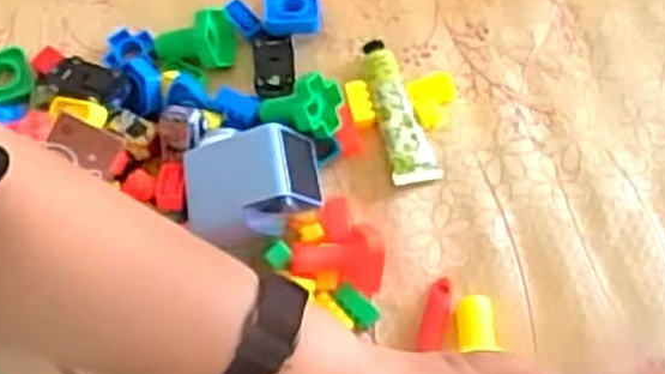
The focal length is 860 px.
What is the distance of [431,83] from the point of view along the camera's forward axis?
0.627 m

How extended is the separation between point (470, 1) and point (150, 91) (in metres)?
0.256

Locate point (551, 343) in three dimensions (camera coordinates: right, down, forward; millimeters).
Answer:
(146, 104, 569)

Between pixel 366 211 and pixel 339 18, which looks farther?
pixel 339 18

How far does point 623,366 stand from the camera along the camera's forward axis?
560mm

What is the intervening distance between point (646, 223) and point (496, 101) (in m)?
0.139

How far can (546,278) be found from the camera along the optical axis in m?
0.582

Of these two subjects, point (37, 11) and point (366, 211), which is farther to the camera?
point (37, 11)

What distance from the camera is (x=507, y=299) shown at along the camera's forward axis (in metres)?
0.579

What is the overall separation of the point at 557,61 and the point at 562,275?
169 mm

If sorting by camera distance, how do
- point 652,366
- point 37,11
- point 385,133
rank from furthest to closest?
point 37,11, point 385,133, point 652,366

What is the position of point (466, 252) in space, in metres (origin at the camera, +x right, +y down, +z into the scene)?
(0.093, 0.045, 0.595)

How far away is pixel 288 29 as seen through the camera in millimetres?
652

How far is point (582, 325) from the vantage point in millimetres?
571

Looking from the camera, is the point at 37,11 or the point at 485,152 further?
the point at 37,11

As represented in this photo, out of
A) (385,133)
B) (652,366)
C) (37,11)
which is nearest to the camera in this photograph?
(652,366)

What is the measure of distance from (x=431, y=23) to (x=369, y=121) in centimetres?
10.2

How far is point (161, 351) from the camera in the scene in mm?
376

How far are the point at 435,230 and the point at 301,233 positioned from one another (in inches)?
3.79

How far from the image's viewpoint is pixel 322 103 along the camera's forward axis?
1.949 feet

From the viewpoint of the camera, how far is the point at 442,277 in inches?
23.27

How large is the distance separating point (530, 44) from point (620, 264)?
0.181 m

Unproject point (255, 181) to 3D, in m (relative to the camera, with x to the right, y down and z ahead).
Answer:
(-0.049, -0.004, 0.553)
